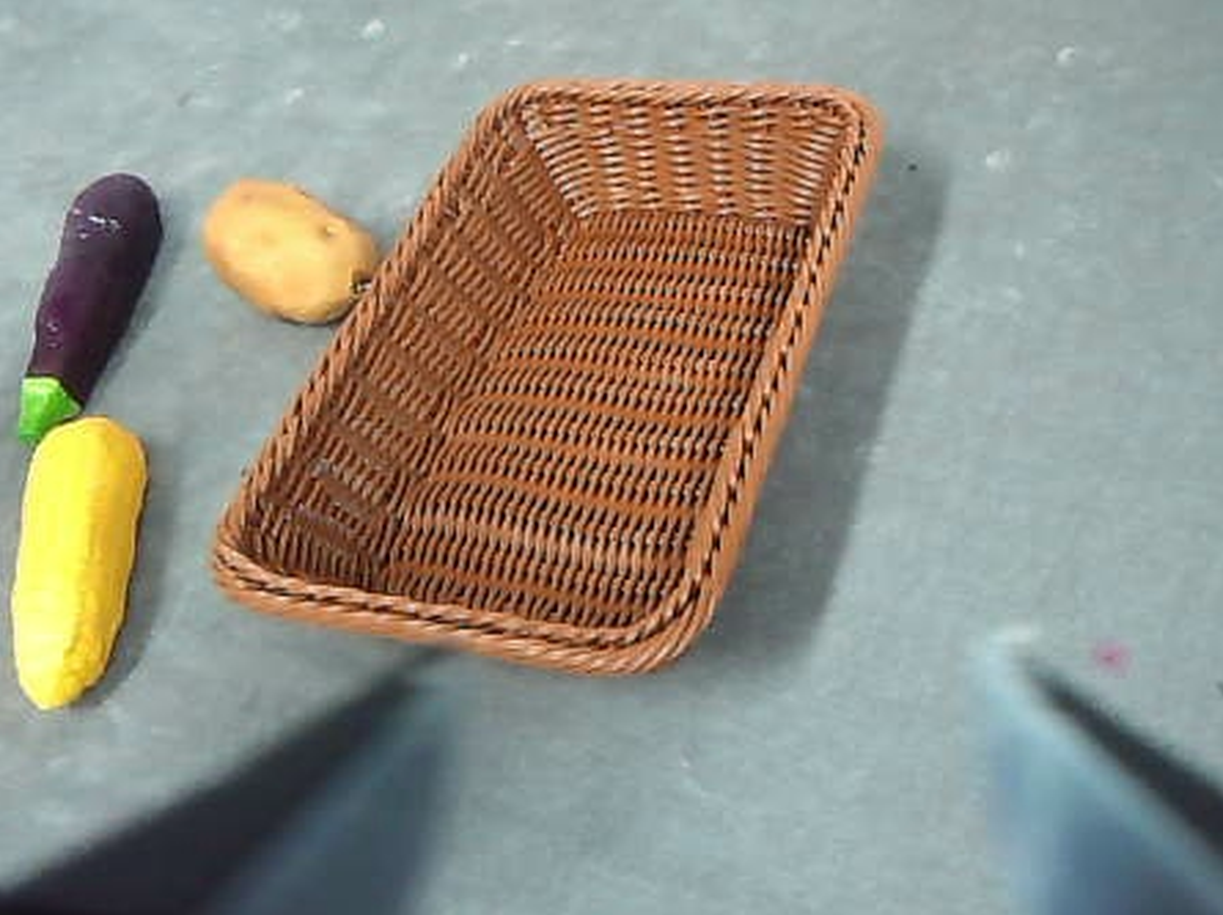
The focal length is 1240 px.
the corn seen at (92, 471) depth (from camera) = 51.0 centimeters
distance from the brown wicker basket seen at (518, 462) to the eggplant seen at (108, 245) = 26.6 centimeters
